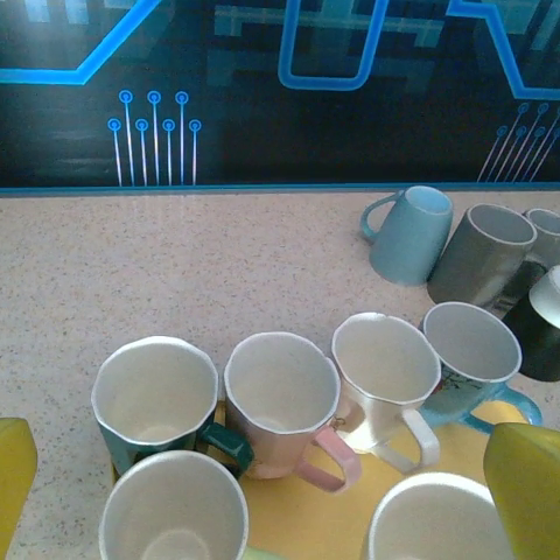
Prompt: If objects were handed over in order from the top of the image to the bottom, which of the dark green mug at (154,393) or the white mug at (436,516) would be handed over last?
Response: the white mug

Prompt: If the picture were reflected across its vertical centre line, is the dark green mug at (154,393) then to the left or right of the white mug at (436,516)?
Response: right

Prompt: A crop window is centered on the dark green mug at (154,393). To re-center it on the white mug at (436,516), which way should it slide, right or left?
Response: right

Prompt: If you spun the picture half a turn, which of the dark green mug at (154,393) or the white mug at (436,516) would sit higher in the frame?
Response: the white mug

